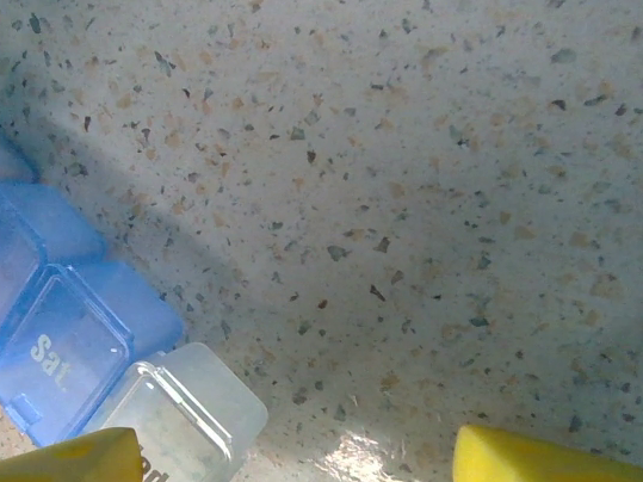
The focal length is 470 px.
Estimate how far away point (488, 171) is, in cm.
8.9
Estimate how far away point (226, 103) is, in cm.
10.4
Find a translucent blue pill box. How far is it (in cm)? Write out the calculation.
Location: (92, 319)
Edge pixels: (2, 405), (141, 278)
Size in the image = √((141 - 2)² + (405 - 278)²) = 188 px
True size ≈ 4.3 cm
Depth = focal length × true size / size in the image = 470 × 4.3 / 188 = 10.8 cm
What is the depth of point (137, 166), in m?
0.114
